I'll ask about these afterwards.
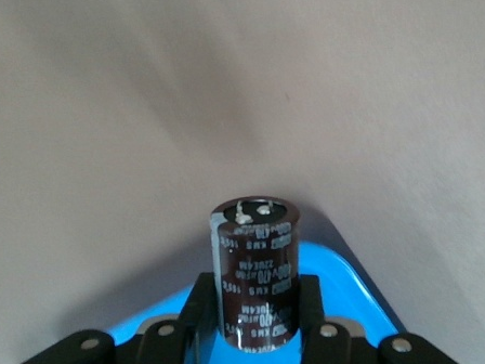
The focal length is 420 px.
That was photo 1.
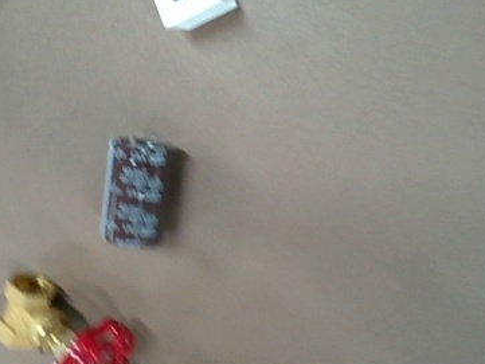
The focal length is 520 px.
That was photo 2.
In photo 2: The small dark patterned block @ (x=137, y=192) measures 1.1 in across.
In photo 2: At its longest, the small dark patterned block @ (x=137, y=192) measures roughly 1.9 in.
